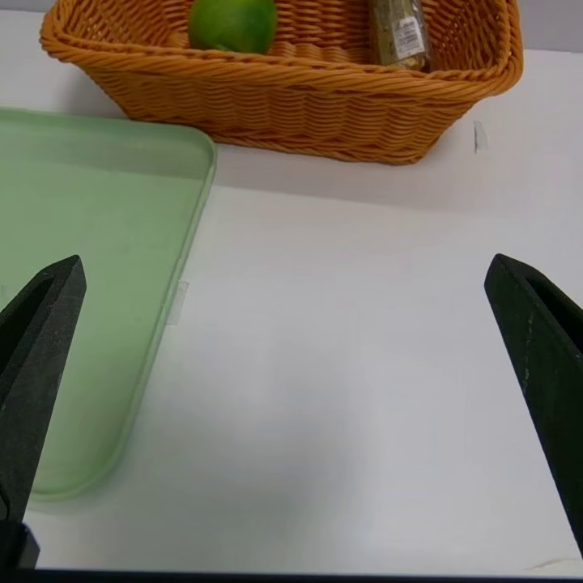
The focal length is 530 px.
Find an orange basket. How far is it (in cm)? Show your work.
Position in the image: (300, 100)
Opposite edges: (94, 81), (517, 81)
Apparent size = 517 − 94 = 423 px
True size ≈ 25.8 cm
Depth = focal length × true size ÷ apparent size = 530 × 25.8 ÷ 423 = 32.3 cm
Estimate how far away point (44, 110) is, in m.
0.409
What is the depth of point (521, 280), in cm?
10.9
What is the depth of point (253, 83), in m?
0.315
